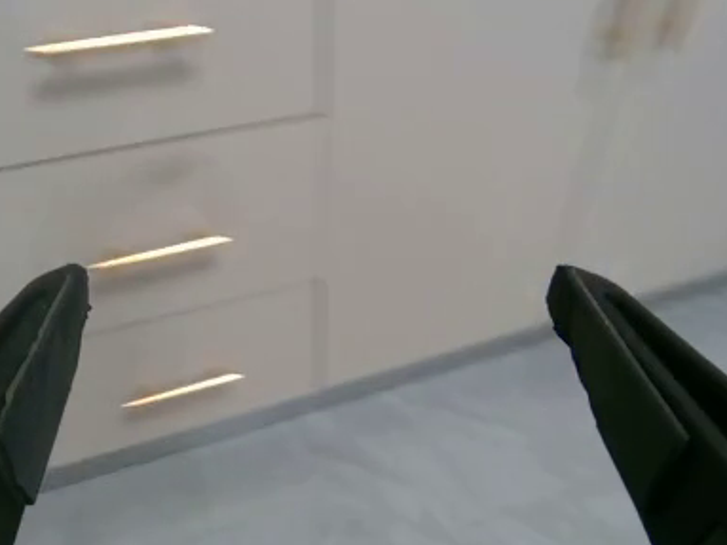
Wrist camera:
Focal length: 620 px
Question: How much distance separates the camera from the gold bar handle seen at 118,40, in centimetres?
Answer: 49.2

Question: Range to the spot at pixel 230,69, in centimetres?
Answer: 55.6

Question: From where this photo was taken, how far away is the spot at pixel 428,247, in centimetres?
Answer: 80.3

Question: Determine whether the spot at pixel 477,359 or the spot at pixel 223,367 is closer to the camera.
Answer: spot at pixel 223,367

